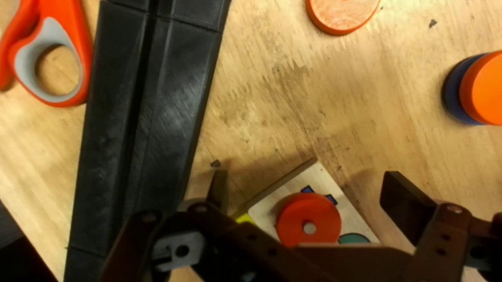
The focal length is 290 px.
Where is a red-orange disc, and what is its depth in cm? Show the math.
Pixel: (309, 219)
Endpoints: (277, 221), (339, 215)
Size in the image = sqrt((339 - 277)**2 + (221 - 215)**2) = 62 px
True size ~ 3.5 cm
Depth = focal length * true size / size in the image = 290 * 3.5 / 62 = 16.4 cm
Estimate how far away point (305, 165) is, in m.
0.171
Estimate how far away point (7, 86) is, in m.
0.180
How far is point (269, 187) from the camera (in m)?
0.179
